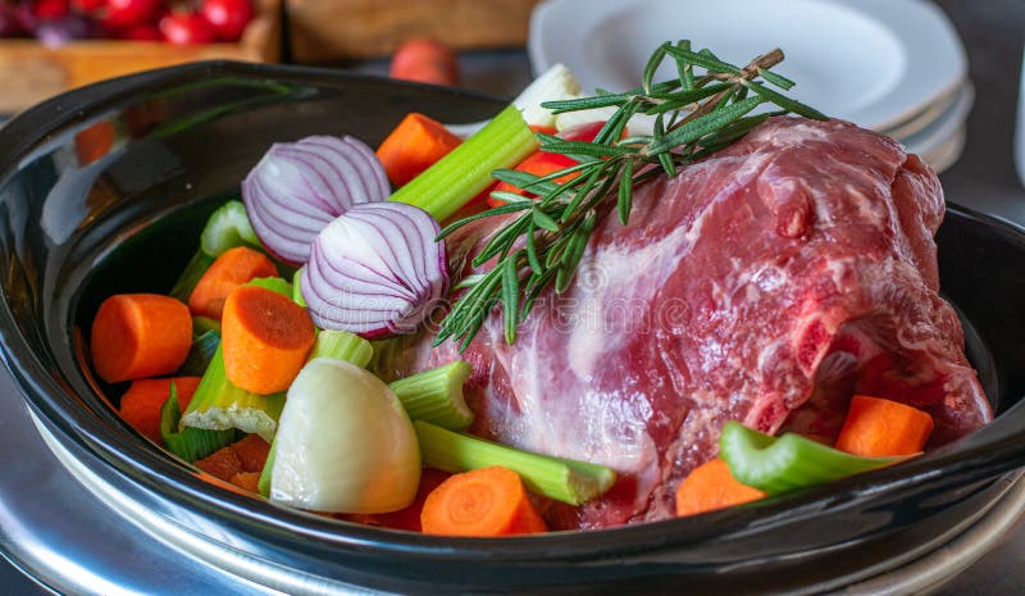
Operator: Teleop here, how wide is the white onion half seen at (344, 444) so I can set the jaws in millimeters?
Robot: The white onion half seen at (344, 444): about 59 mm.
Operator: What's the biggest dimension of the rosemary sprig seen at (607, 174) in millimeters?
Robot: It's about 171 mm long.
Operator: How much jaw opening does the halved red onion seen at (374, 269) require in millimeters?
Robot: Maybe 59 mm.
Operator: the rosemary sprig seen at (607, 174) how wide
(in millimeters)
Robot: I'd put it at 50 mm.
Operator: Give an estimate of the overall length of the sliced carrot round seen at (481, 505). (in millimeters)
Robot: Roughly 39 mm at its longest.
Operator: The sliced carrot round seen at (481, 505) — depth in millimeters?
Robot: 603 mm.
